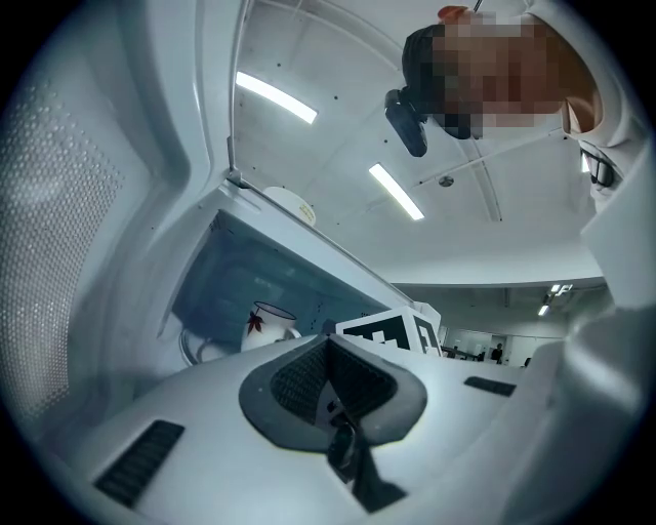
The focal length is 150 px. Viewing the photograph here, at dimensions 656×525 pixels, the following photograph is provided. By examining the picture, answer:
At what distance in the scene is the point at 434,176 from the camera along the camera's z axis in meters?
2.27

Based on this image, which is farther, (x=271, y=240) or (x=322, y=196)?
(x=322, y=196)

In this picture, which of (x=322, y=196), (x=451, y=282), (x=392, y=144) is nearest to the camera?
(x=392, y=144)

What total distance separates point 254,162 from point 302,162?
5.428 ft

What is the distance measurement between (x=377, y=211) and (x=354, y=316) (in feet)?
13.07

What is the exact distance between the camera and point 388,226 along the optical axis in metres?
4.09

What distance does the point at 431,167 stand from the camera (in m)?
2.16

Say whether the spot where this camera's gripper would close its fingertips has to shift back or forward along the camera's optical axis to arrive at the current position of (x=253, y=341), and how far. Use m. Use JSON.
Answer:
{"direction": "forward", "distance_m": 0.092}

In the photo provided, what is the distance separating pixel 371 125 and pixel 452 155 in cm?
138.4

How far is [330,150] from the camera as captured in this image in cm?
275.8

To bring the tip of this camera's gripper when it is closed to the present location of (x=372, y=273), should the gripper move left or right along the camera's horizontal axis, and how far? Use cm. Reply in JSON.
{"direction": "right", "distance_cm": 5.5}

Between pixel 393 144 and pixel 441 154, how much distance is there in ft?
2.67

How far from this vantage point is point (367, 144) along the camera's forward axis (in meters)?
2.33

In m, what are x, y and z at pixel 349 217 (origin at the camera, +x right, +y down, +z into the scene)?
(0.660, -1.326, 4.558)

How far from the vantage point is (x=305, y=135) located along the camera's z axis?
260.9cm

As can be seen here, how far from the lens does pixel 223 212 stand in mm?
118

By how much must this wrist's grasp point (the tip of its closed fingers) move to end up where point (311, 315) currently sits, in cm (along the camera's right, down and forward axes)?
(-5.4, 10.2, 32.1)

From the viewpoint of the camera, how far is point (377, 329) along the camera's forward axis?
11.3 centimetres

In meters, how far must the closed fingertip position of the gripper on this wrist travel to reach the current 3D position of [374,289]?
0.12

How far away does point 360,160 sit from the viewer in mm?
2723

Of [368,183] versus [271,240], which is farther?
[368,183]

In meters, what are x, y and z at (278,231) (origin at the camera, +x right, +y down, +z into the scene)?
(-0.047, -0.029, 0.144)

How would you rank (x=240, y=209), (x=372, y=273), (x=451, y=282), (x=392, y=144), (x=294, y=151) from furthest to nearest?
(x=294, y=151)
(x=451, y=282)
(x=392, y=144)
(x=372, y=273)
(x=240, y=209)

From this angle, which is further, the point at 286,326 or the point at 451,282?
the point at 451,282

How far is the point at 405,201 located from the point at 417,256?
1811 millimetres

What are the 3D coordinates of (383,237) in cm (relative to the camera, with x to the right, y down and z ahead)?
(174.0, -74.5, 456.0)

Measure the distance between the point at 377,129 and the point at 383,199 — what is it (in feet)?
5.34
